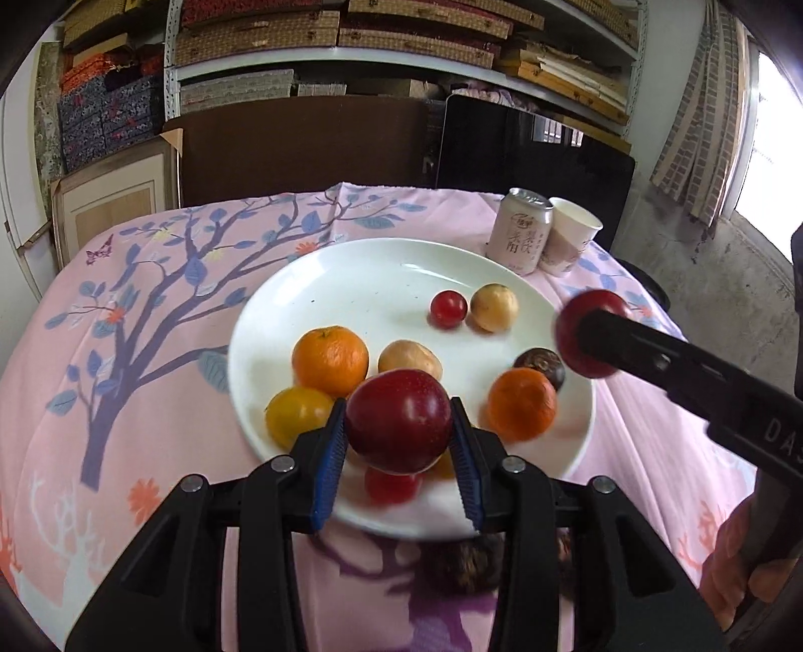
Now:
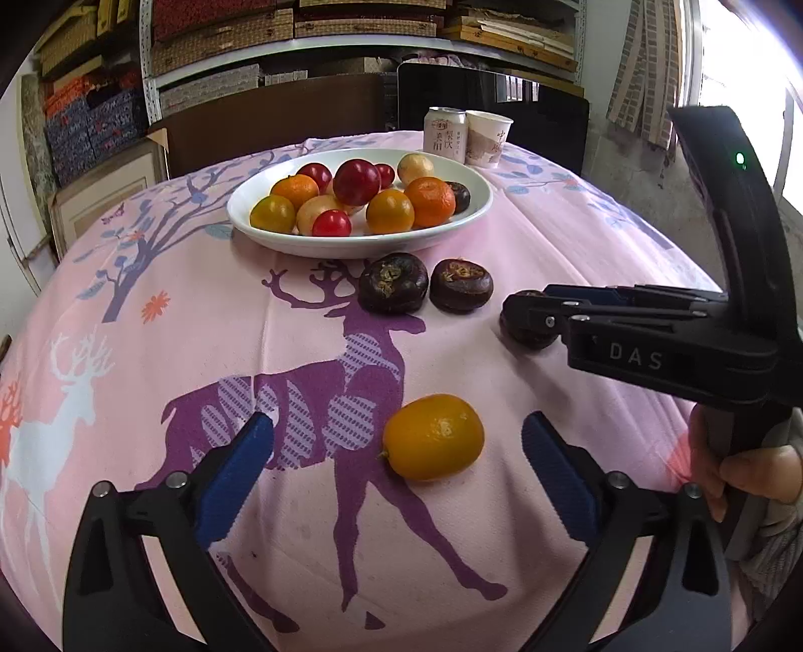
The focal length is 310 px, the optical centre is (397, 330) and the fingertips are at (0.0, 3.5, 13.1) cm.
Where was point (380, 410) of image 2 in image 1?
out of view
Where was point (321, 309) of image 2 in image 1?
[380, 582]
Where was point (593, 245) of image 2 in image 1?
[666, 429]
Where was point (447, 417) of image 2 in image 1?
out of view
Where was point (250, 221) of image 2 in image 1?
[265, 423]
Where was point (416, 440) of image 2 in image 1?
out of view
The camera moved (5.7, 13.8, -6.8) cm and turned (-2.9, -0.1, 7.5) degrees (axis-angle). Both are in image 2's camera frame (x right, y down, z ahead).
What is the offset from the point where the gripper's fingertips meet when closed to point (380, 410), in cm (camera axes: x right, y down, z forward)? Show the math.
Same point in image 1: out of view, so can't triangulate
Depth ≈ 14.9 cm
Right of the camera = (x - centre x) × depth / focal length = (380 - 397) × 14.9 / 310 = -0.8 cm
Down from the camera = (y - centre y) × depth / focal length = (410 - 330) × 14.9 / 310 = 3.8 cm
Offset = (right, down, depth) - fingertips = (-0.8, 3.8, 14.9) - (0.0, 3.5, 13.1) = (-0.8, 0.3, 1.8) cm
Is that point where the fingertips would close? no
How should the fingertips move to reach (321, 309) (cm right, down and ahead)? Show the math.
Same point in image 1: (380, 582)
Lens distortion: too large to triangulate
Depth ≈ 19.4 cm
Right of the camera = (x - centre x) × depth / focal length = (321 - 397) × 19.4 / 310 = -4.8 cm
Down from the camera = (y - centre y) × depth / focal length = (309 - 330) × 19.4 / 310 = -1.3 cm
Offset = (right, down, depth) - fingertips = (-4.8, -1.3, 19.4) - (0.0, 3.5, 13.1) = (-4.8, -4.8, 6.3) cm
Is that point where the fingertips would close? no
